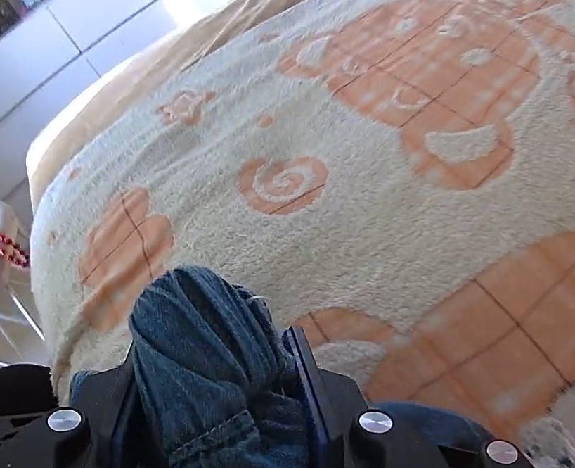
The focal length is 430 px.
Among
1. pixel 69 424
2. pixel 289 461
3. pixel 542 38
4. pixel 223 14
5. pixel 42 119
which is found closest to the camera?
pixel 69 424

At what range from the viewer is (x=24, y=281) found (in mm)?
547

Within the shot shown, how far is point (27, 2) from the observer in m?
1.085

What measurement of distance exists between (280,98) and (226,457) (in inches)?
12.57

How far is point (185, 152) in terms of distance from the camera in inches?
14.53

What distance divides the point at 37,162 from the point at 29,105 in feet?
2.258

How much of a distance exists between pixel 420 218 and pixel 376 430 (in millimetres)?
189

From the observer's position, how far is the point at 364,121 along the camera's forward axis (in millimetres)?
314

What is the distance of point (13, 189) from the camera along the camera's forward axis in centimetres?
110.6

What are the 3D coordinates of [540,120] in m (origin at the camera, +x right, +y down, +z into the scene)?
(0.176, -0.076, 0.254)

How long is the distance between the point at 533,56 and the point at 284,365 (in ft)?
1.067

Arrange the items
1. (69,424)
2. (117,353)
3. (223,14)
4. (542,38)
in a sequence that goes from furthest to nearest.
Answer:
(223,14), (542,38), (117,353), (69,424)

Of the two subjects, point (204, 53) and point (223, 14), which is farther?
point (223, 14)

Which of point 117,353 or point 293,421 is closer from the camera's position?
point 293,421

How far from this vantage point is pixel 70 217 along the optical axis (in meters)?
0.372

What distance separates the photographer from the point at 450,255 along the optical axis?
22.7cm

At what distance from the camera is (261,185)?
31.1cm

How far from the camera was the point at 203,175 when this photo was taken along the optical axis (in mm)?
339

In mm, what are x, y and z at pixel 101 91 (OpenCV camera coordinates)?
(-264, -211, 563)

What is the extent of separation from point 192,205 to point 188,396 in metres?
0.224

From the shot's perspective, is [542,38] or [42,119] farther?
[42,119]

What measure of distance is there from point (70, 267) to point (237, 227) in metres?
0.157

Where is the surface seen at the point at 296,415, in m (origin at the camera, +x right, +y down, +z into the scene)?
(0.004, 0.049, 0.111)
